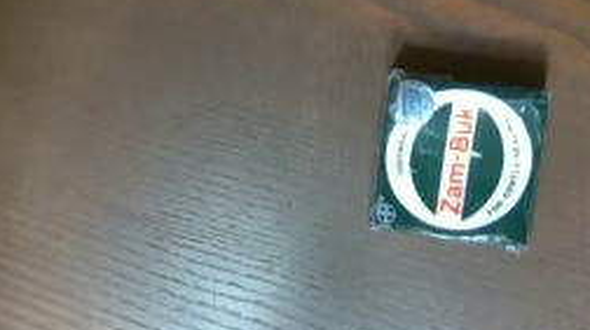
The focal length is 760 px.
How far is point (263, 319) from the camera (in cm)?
34.5
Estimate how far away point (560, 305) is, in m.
0.321
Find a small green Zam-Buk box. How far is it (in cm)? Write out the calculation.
Pixel: (464, 132)
Edge pixels: (379, 149), (536, 172)
Size in pixels = sqrt((536 - 379)^2 + (172 - 149)^2) = 159 px
Physical size ≈ 6.0 cm
Depth = focal length * physical size / size in pixels = 760 * 6.0 / 159 = 28.7 cm
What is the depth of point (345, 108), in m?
0.325
